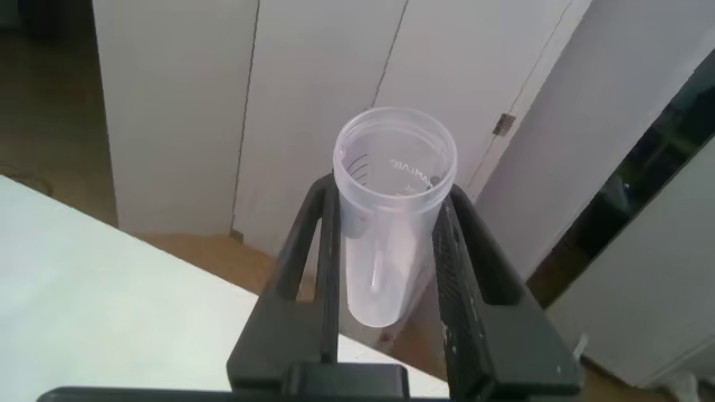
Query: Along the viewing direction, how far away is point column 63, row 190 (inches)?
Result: roughly 58.2 inches
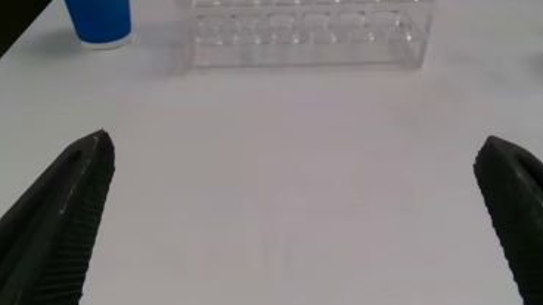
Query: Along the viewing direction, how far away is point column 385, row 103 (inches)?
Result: roughly 16.8 inches
